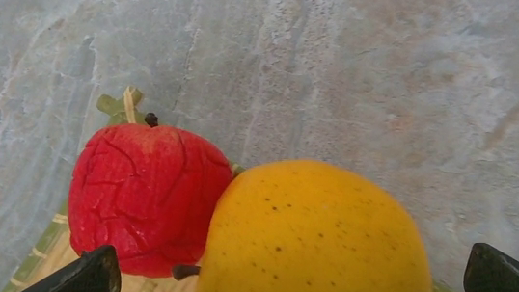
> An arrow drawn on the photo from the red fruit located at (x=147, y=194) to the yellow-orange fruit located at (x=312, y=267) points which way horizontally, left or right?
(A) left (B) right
B
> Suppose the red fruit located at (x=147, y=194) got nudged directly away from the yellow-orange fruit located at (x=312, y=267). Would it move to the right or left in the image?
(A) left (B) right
A
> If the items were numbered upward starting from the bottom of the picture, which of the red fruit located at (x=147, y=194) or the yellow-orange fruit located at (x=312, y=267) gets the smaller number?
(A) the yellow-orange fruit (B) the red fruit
A
